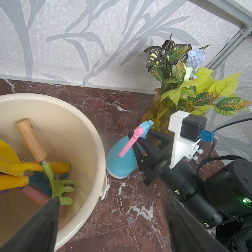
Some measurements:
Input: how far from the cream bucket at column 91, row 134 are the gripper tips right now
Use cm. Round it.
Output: around 16 centimeters
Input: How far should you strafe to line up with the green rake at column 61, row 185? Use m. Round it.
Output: left 0.11 meters
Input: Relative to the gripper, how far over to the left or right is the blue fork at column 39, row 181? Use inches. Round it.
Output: left 6 inches
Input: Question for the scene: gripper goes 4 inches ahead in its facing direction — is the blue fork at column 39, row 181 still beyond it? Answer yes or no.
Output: yes
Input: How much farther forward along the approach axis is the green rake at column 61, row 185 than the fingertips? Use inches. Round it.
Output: around 7 inches
